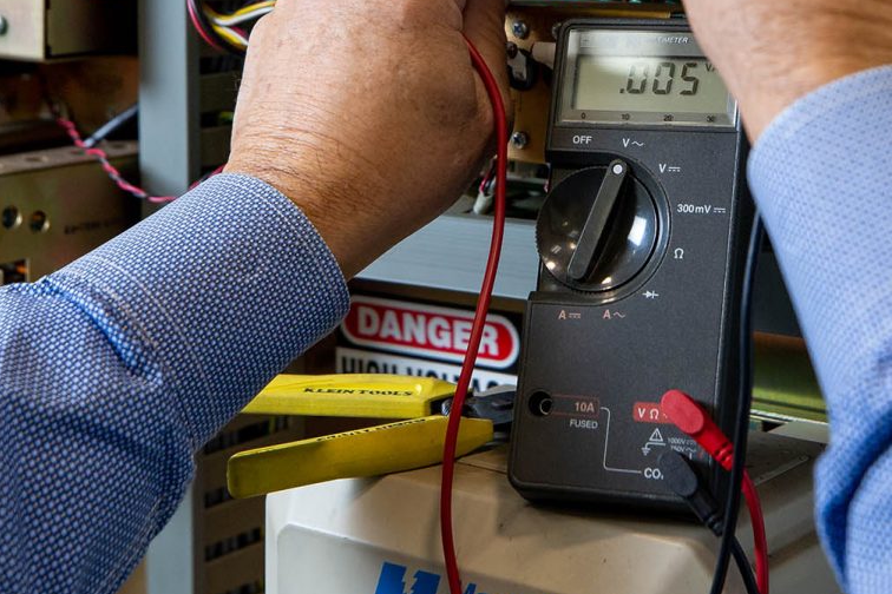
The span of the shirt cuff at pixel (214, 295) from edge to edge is 7.4cm.
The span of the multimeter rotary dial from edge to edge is 4.7cm.
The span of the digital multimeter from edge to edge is 6.8cm.
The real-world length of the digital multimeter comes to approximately 16.6cm.
